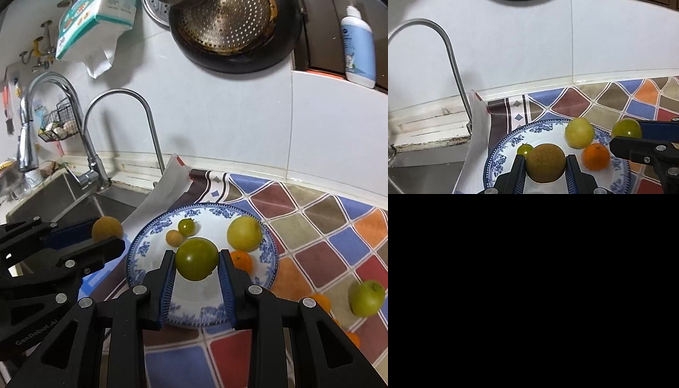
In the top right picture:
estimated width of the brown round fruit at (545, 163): 26mm
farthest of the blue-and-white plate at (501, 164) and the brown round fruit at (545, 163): the blue-and-white plate
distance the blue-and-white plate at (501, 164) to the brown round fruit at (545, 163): 178mm
